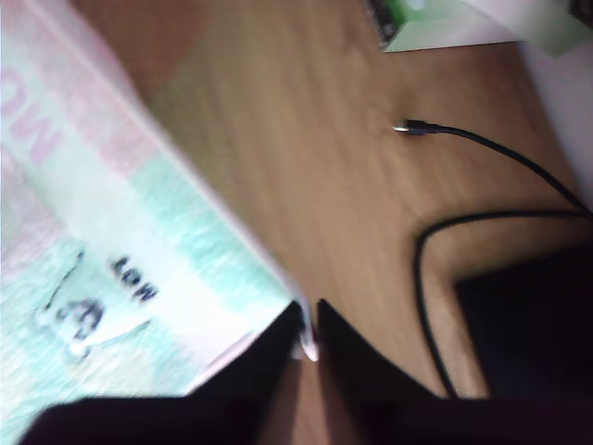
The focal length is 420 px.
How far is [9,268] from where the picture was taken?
0.164 meters

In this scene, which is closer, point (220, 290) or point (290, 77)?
point (220, 290)

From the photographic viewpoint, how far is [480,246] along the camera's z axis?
0.272 metres

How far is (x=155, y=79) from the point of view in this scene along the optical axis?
21.4cm

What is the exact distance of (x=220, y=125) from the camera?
22.2 centimetres

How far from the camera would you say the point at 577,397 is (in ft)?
0.857

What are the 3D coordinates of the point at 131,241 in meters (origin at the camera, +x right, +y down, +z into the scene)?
(-0.075, 0.007, 0.183)

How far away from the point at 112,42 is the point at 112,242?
0.104 meters

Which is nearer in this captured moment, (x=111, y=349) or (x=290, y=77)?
(x=111, y=349)

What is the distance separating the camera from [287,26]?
0.258 metres

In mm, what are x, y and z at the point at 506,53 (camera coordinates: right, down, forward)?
(166, -140, 345)

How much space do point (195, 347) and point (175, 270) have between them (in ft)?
0.115

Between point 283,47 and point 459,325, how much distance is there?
0.196m

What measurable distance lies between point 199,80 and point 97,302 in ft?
0.407

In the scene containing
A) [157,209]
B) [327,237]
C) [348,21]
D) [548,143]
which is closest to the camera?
[157,209]

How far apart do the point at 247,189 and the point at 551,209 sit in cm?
23.2

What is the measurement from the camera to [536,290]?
0.273 metres

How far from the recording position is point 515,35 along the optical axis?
0.342 meters

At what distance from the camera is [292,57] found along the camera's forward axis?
25.3 cm

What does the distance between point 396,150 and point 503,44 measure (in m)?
0.167

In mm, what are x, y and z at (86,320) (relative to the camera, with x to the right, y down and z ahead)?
(-86, 38, 168)

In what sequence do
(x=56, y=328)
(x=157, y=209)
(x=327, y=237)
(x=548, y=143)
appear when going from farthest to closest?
(x=548, y=143) → (x=327, y=237) → (x=157, y=209) → (x=56, y=328)
